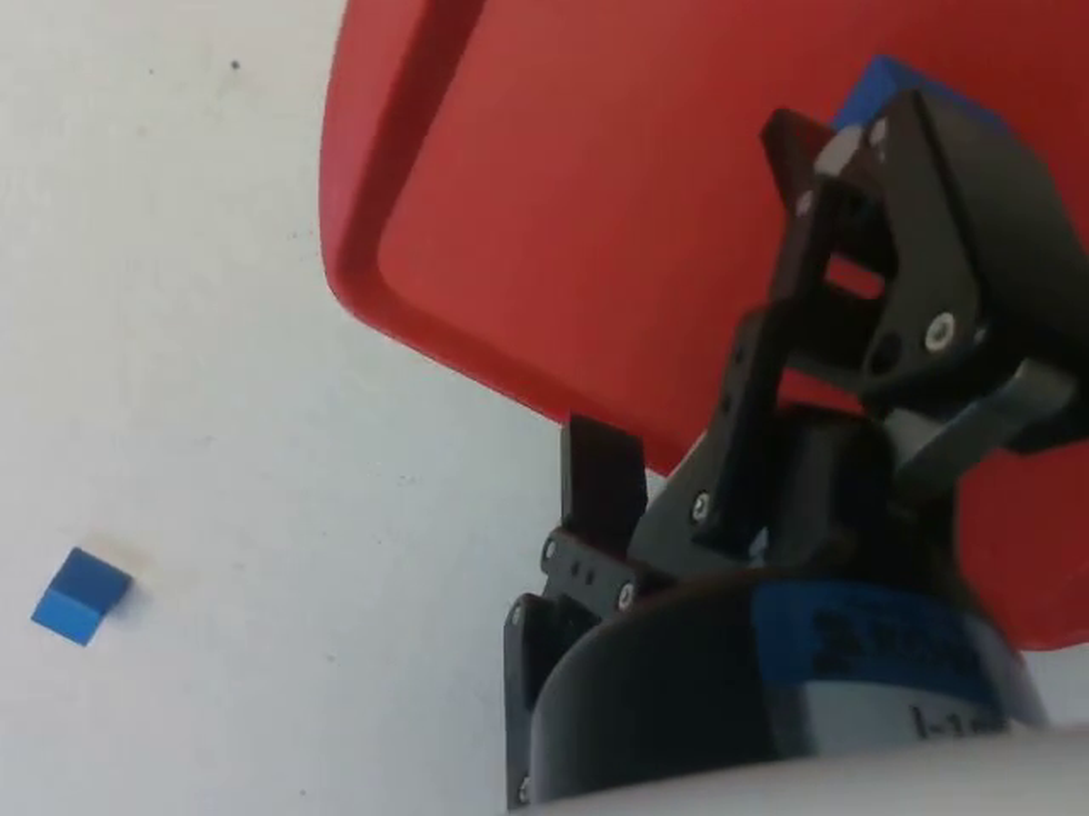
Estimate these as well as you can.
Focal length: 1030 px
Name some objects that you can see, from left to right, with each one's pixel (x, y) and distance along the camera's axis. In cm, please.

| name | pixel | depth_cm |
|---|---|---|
| small blue cube | [85, 587] | 50.6 |
| red plastic tray | [567, 206] | 37.5 |
| small blue cube | [883, 77] | 32.1 |

